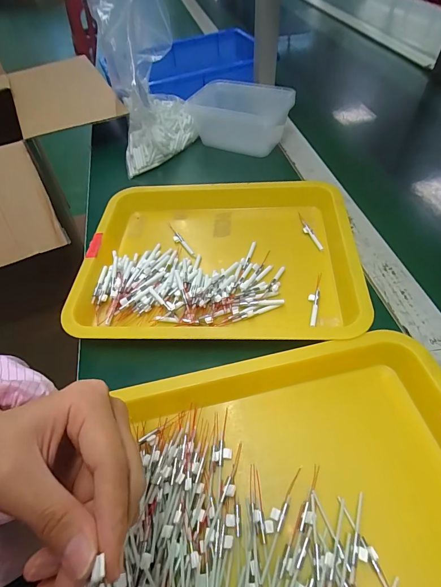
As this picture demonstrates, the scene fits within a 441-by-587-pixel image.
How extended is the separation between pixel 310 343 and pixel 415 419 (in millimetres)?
110

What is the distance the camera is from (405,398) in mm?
299

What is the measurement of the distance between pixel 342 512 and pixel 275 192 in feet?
1.290

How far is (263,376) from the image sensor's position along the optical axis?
31.1cm

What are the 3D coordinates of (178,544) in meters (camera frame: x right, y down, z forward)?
(-0.031, 0.187, 0.245)

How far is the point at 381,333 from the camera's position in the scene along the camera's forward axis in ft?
1.041

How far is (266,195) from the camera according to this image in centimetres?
49.0

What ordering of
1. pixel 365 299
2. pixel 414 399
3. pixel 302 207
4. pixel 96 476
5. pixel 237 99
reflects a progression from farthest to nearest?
pixel 237 99 → pixel 302 207 → pixel 365 299 → pixel 414 399 → pixel 96 476

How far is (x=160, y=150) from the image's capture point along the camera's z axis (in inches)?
22.98

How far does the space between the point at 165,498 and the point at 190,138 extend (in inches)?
23.16

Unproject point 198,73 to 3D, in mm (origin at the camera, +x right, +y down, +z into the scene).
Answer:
(-48, -475, 711)

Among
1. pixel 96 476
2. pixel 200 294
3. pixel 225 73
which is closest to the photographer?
pixel 96 476

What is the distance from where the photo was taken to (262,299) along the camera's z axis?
378 millimetres

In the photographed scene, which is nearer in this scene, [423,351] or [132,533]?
[132,533]

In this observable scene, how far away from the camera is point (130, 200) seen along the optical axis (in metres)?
0.496

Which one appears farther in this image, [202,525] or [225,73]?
[225,73]

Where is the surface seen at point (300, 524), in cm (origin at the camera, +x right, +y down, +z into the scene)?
(6.1, 17.6, 25.1)

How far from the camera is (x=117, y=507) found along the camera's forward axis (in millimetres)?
143

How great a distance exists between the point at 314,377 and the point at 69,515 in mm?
239

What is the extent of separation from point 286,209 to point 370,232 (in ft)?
0.397

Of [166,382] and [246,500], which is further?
[166,382]

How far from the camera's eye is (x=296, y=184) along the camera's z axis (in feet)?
1.571

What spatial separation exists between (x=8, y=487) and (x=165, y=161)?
56.4 cm
